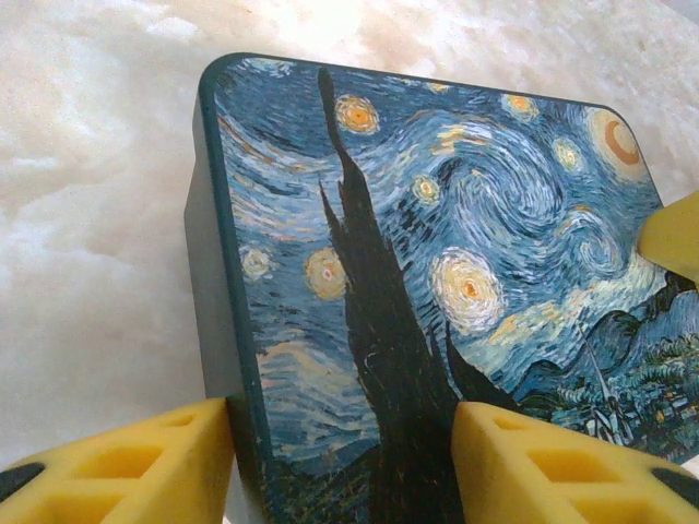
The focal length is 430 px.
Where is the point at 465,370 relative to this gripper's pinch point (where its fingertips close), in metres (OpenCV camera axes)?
(0.029, -0.009, 0.009)

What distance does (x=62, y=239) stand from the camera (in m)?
0.15

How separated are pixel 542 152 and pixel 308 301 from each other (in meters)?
0.10

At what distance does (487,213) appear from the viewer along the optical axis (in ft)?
0.41

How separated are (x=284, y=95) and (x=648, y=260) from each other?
0.14 meters

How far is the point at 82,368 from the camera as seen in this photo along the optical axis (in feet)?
0.45

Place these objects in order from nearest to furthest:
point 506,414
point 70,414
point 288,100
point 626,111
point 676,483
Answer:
point 676,483, point 506,414, point 288,100, point 70,414, point 626,111

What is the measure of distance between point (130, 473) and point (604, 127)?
0.625 feet

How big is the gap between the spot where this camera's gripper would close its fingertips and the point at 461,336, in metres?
0.04

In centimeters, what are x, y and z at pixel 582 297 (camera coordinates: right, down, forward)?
(7.3, 1.0, 12.9)

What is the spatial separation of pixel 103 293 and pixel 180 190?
4.9cm

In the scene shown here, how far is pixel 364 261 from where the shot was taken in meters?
0.10

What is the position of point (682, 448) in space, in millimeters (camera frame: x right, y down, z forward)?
(101, 54, 126)

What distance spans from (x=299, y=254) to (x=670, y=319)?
13.2 cm

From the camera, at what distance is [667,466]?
65 millimetres

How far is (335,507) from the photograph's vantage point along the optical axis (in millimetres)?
81

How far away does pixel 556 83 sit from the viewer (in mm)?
302

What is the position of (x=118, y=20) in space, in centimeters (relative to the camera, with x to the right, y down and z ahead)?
(-9.5, -10.4, 18.0)

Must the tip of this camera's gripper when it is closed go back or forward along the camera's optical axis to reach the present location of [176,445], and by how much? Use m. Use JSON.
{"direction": "back", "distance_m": 0.024}

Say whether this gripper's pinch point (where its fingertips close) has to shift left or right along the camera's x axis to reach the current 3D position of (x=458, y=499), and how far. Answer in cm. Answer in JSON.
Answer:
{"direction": "right", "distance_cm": 2.4}

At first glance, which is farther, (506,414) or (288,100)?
(288,100)

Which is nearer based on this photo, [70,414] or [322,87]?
[322,87]

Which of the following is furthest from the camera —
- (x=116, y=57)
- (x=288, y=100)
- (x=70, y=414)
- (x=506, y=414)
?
(x=116, y=57)

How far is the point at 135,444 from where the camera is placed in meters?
0.07

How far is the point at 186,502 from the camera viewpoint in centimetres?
6.7

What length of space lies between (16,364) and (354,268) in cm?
11.2

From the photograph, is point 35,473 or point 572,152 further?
point 572,152
